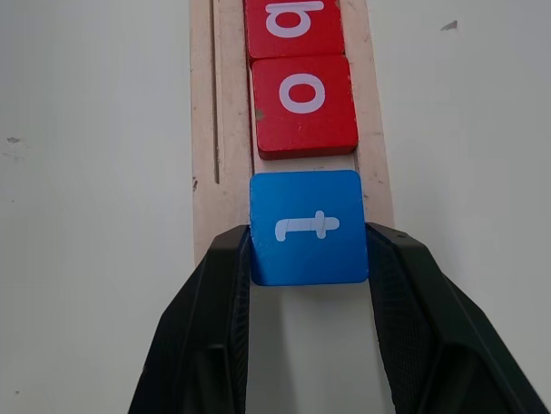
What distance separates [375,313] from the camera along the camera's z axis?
9.0 centimetres

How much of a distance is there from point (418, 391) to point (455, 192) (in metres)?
0.07

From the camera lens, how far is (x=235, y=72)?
121 mm

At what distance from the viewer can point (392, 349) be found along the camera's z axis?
0.08 metres

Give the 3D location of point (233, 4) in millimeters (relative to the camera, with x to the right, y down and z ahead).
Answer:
(-15, -70, 123)

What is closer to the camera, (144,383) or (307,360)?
(144,383)

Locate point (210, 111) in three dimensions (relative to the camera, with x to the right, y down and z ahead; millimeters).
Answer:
(-22, -32, 120)

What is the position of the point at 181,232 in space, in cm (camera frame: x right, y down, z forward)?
(-3.0, 0.8, 11.5)

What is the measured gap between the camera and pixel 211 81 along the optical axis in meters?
0.12

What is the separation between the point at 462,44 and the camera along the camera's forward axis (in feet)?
0.42

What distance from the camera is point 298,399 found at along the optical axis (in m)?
0.11

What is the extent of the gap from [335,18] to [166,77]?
0.194ft

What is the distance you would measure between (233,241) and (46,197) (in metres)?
0.08

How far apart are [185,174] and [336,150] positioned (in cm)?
4.9

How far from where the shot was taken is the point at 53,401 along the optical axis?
11.1cm

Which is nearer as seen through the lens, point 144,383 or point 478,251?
point 144,383

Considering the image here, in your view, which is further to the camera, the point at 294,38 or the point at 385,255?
the point at 294,38

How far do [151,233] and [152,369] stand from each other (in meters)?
0.06

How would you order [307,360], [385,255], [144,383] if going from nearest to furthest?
[144,383] → [385,255] → [307,360]

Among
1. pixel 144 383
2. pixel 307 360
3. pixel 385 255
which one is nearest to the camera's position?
pixel 144 383

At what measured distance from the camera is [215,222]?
0.12 meters

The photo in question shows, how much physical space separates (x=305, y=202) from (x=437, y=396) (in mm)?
52

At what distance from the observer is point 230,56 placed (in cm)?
12.2
